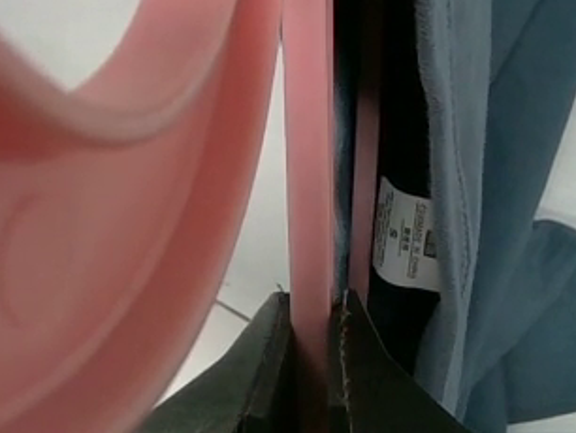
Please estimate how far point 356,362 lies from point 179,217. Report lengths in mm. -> 32 mm
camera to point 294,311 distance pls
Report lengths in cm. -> 12.7 cm
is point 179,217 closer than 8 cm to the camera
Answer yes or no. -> no
